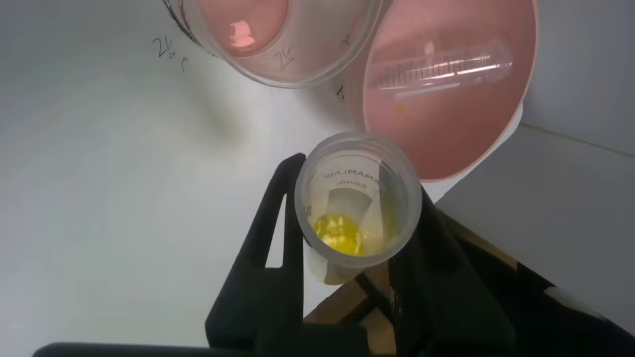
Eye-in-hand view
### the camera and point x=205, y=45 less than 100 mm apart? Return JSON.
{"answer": false}

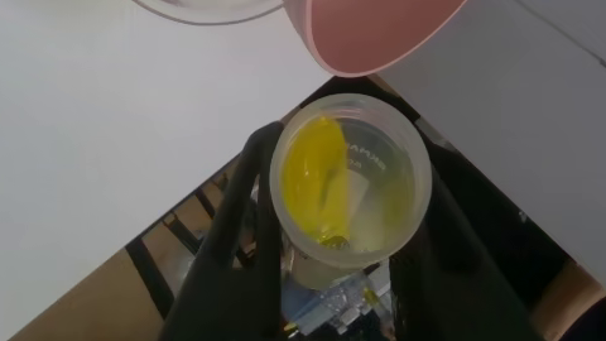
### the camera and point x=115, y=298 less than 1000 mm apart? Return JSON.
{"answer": false}

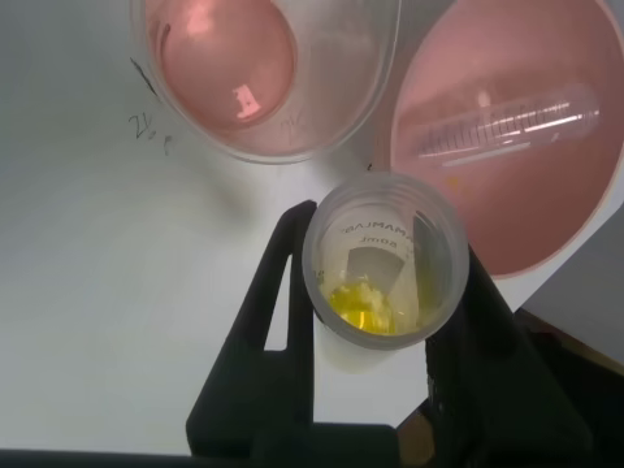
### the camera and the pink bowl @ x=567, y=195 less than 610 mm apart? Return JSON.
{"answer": true}

